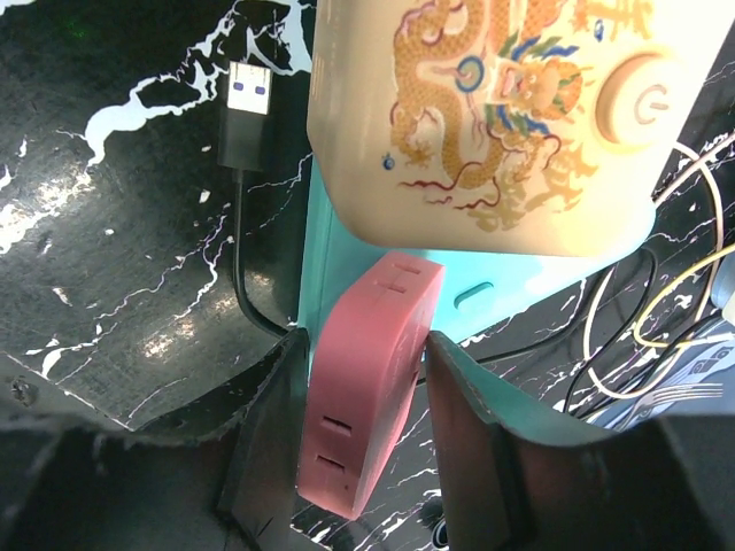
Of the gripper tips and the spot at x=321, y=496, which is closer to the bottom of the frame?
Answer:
The spot at x=321, y=496
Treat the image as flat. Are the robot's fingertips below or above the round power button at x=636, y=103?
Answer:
Below
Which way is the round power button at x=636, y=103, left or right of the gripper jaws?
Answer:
Right
